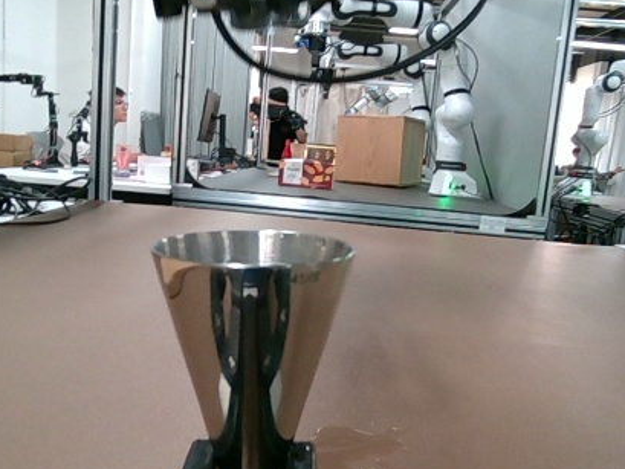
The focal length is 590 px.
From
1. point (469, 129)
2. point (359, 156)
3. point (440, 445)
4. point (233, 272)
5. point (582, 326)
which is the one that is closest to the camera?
point (233, 272)

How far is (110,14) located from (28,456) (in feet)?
3.850

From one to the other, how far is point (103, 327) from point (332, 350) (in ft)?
0.612

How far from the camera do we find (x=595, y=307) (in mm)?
705

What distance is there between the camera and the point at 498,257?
1038 mm

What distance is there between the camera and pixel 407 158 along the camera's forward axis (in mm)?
2664

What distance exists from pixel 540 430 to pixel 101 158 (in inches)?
45.05

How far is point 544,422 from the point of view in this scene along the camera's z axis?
369mm

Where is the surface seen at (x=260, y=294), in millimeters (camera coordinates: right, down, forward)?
(-10, 11, 113)

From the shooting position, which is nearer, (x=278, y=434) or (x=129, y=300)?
(x=278, y=434)

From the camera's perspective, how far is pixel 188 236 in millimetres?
146

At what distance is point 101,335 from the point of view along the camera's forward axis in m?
0.455

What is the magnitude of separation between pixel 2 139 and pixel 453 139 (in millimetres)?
1855

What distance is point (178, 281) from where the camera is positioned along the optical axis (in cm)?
11.8

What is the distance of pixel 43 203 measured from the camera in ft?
4.162

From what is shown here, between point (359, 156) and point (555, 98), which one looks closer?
point (555, 98)

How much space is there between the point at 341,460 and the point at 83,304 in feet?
1.071

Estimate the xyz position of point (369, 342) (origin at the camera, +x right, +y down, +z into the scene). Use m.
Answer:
(0.047, 0.092, 0.499)

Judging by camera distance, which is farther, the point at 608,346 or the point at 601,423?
the point at 608,346

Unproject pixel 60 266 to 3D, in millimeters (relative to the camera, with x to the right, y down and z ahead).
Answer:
(-295, 38, 678)

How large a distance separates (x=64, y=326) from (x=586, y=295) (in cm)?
63.1

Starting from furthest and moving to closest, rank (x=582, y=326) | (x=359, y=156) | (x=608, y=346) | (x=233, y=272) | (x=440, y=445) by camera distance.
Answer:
(x=359, y=156) → (x=582, y=326) → (x=608, y=346) → (x=440, y=445) → (x=233, y=272)

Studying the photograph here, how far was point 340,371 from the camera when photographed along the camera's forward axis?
424 millimetres
